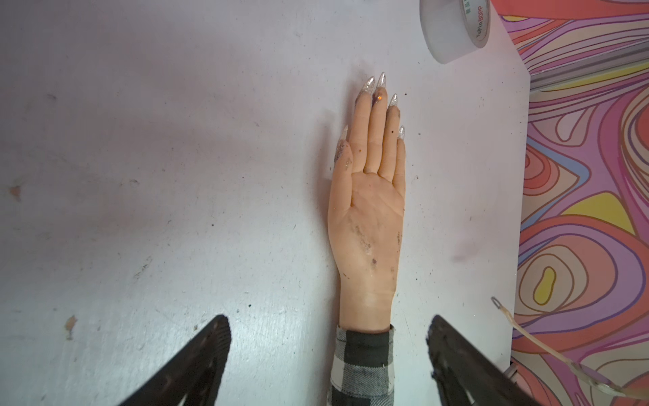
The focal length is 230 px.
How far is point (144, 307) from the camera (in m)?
0.126
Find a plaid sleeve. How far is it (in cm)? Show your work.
Pixel: (361, 369)
Edge pixels: (332, 365), (392, 365)
Apparent span = 392 − 332 = 60 px
True span ≈ 4.9 cm
Depth = focal length × true span ÷ apparent span = 230 × 4.9 ÷ 60 = 18.8 cm
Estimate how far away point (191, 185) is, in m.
0.137
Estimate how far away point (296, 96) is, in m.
0.178
